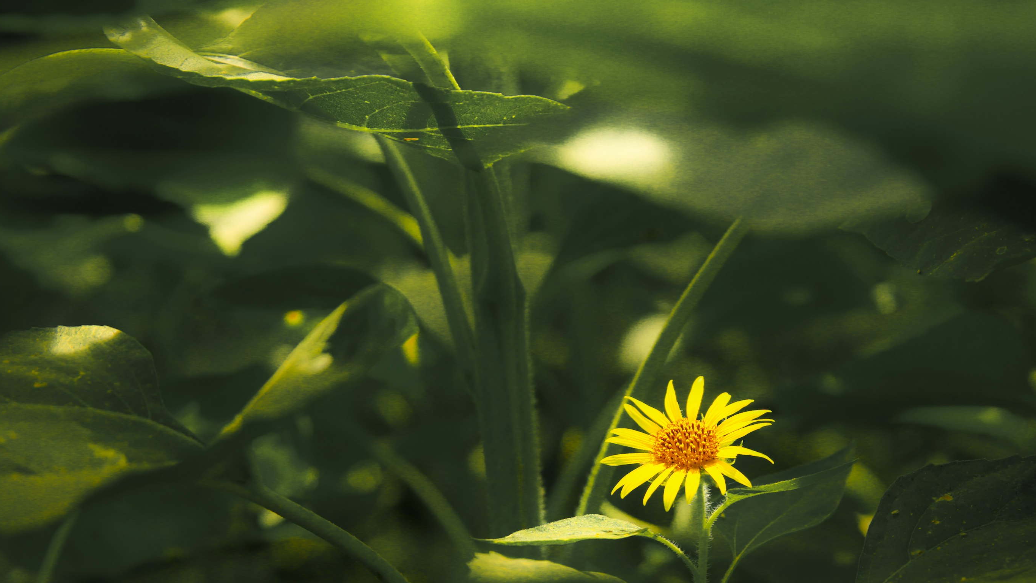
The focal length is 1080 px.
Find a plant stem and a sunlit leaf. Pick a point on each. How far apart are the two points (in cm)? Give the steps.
Plant stem: at (502, 364), depth ≈ 56.7 cm
Sunlit leaf: at (361, 100), depth ≈ 41.7 cm
Difference across the image ≈ 9.9 cm
Depth difference = 56.7 − 41.7 = 15.0 cm
Straight-line distance = √(difference across the image² + depth difference²) = √(9.9² + 15.0²) = 18.0 cm
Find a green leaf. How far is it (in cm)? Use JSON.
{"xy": [991, 582], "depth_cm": 34.8}
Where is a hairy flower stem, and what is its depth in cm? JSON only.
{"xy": [703, 553], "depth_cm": 49.8}
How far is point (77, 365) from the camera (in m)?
0.487
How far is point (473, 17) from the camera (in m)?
0.179
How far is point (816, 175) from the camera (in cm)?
21.6
